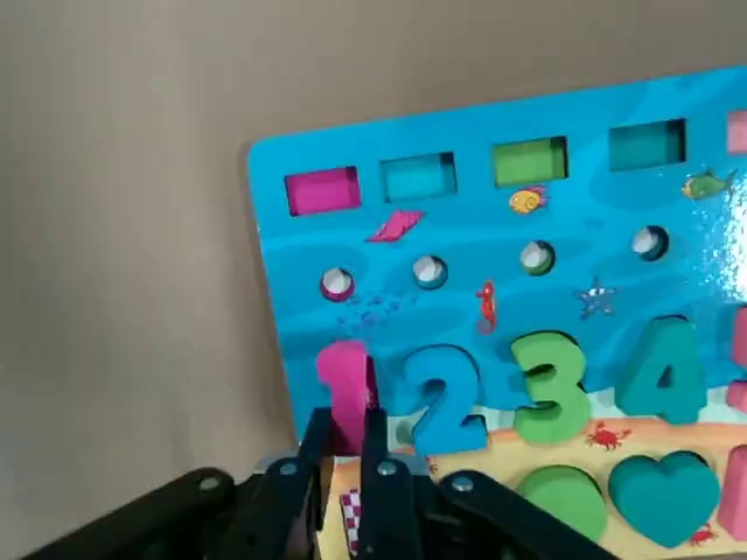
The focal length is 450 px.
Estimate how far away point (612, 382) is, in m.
0.162
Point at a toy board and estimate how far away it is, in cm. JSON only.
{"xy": [515, 274], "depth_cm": 15.7}
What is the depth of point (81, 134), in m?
0.159
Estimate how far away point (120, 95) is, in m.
0.156
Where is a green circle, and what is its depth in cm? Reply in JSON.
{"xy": [558, 489], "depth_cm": 16.5}
